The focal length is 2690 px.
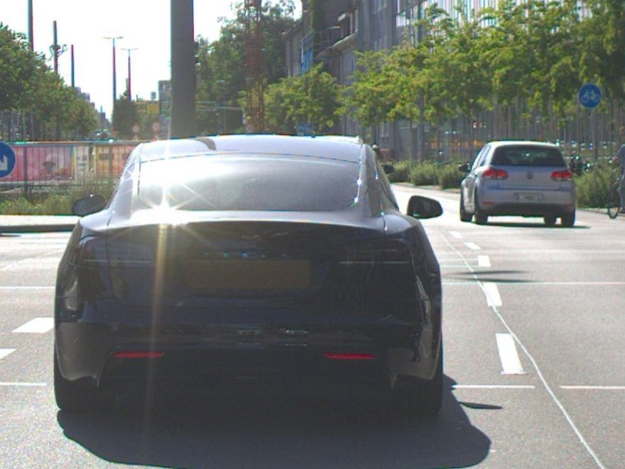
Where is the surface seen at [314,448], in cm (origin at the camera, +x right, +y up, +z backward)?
(1, -100, -1268)

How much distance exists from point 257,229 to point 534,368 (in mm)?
4756

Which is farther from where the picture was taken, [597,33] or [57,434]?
[597,33]

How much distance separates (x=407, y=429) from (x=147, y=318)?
5.58ft

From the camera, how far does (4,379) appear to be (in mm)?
15877

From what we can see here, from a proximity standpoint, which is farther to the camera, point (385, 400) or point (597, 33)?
point (597, 33)

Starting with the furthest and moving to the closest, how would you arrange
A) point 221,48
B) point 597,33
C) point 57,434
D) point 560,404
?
point 597,33 → point 221,48 → point 560,404 → point 57,434

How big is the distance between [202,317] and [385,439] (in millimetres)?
1187

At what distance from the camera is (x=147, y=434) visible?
42.3 ft

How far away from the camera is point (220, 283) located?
497 inches

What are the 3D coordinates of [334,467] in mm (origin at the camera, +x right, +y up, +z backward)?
(94, -1033, -12097)

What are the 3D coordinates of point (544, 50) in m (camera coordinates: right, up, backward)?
(6.43, 5.06, -74.77)

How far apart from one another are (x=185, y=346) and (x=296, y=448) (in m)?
0.71

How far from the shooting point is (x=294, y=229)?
1263 centimetres

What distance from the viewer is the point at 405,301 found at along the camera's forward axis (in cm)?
1269

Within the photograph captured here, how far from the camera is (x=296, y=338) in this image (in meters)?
12.7

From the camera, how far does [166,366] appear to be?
12.5 meters

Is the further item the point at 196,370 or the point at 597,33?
the point at 597,33

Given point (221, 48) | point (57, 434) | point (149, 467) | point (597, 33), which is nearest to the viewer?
point (149, 467)

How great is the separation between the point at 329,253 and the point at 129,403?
3.94 ft

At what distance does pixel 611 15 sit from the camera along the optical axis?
66.0 metres

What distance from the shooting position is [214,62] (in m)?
48.3

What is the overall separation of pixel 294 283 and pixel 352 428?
1.22 m
